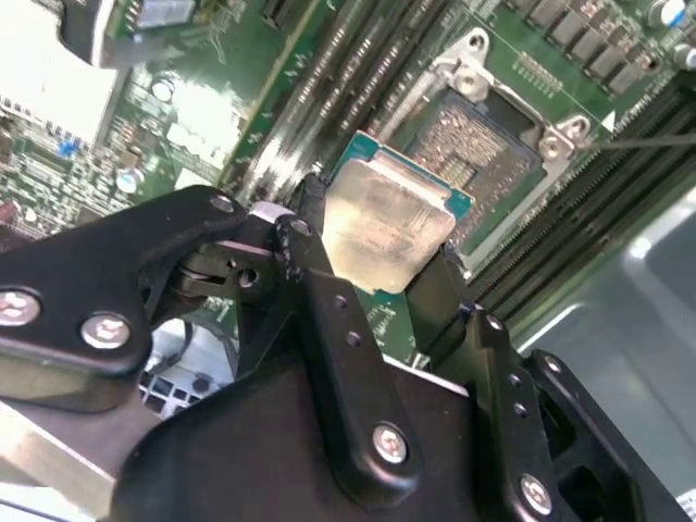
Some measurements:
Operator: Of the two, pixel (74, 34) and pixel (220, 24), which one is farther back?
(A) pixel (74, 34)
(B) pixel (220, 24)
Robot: (B) pixel (220, 24)
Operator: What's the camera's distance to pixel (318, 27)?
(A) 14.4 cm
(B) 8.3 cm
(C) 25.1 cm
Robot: (A) 14.4 cm
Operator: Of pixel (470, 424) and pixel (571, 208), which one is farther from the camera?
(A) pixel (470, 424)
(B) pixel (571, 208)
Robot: (B) pixel (571, 208)
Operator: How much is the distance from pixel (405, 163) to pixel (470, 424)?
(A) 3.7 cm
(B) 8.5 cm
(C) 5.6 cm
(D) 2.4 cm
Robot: (B) 8.5 cm
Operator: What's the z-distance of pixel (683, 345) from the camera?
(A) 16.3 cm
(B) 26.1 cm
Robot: (A) 16.3 cm
